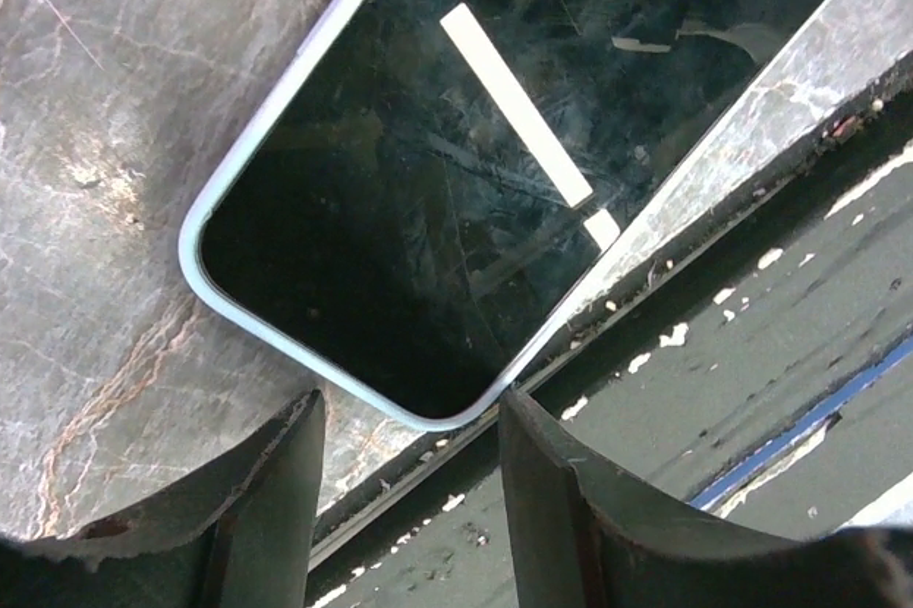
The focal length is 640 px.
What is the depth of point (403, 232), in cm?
12.7
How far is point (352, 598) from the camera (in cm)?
18.0
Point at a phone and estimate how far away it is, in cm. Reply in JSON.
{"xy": [457, 145], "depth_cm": 12.3}
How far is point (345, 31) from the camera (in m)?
0.111
